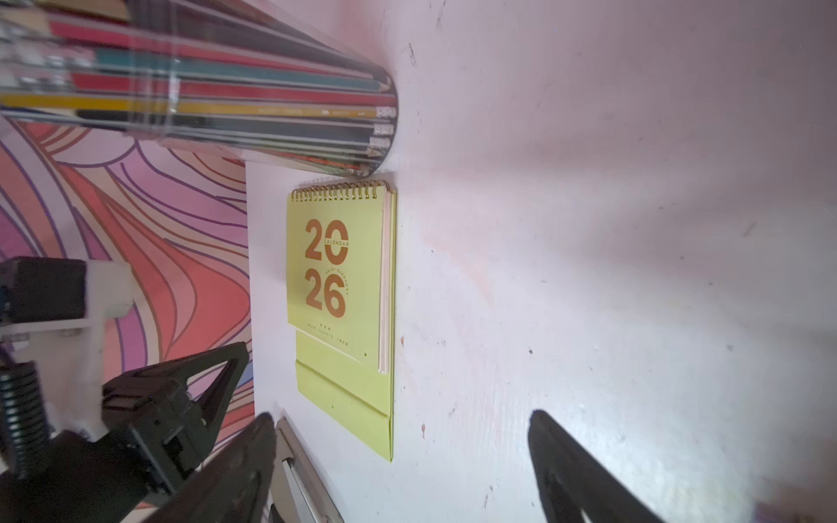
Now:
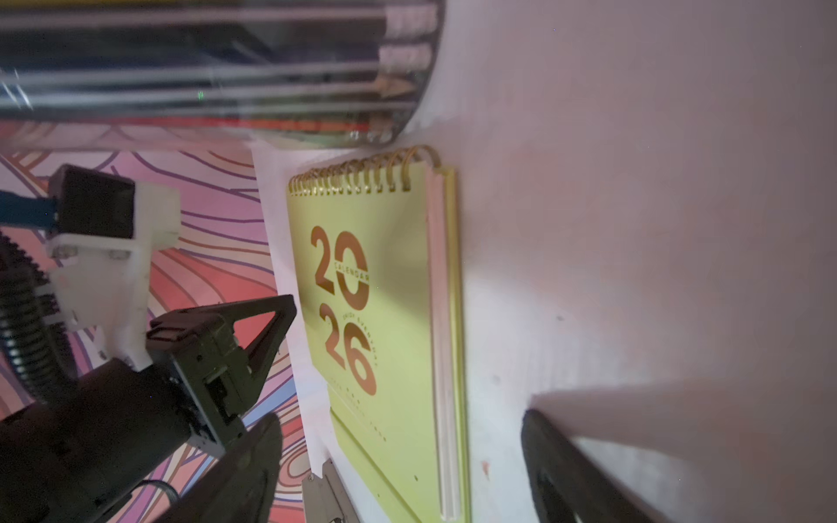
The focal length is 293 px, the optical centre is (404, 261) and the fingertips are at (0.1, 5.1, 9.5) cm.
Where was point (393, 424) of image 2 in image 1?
[355, 331]
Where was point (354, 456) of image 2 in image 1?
[312, 388]
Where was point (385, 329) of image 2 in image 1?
[356, 271]
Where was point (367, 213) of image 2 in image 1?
[352, 209]
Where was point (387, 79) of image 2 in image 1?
[371, 149]
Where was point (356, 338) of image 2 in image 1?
[335, 282]
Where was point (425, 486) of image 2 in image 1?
[370, 357]
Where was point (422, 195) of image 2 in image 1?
[381, 200]
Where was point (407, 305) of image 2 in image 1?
[370, 253]
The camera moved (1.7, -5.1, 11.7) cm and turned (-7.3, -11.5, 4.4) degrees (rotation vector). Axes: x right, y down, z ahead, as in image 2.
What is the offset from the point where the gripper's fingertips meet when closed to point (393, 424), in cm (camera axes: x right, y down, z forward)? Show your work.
Match in image 1: (355, 331)
Lens distortion: small
Without the rotation = (355, 331) rotated by (7.3, 11.5, -4.4) degrees = (419, 293)
Parallax in y = 293 − 424 = -131 px
Pixels from centre = 293 − 261 = 32 px
Depth = (focal length × move down − pixels from centre × move ahead) ÷ parallax = (293 × (-5.1) − 32 × 11.7) ÷ (-131) = (-1494.3 − 374.4) ÷ (-131) = -1868.7 ÷ (-131) = 14.3 cm
Right of the camera ≈ -0.5 cm
Down from the camera ≈ 7.4 cm
Offset = (right, down, depth) − fingertips = (-0.5, 7.4, 14.3) − (0.1, 5.1, 9.5) = (-0.6, 2.3, 4.8) cm
Would the fingertips close on that exact spot? no
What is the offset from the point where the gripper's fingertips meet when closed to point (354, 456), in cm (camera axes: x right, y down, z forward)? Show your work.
Match in image 1: (312, 388)
Lens distortion: small
Without the rotation = (312, 388) rotated by (7.3, 11.5, -4.4) degrees = (384, 346)
Parallax in y = 346 − 456 = -110 px
Pixels from centre = 346 − 261 = 85 px
Depth = (focal length × move down − pixels from centre × move ahead) ÷ parallax = (293 × (-5.1) − 85 × 11.7) ÷ (-110) = (-1494.3 − 994.5) ÷ (-110) = -2488.8 ÷ (-110) = 22.6 cm
Right of the camera ≈ -3.8 cm
Down from the camera ≈ 14.1 cm
Offset = (right, down, depth) − fingertips = (-3.8, 14.1, 22.6) − (0.1, 5.1, 9.5) = (-3.9, 9.0, 13.1) cm
Would the fingertips close on that exact spot? no
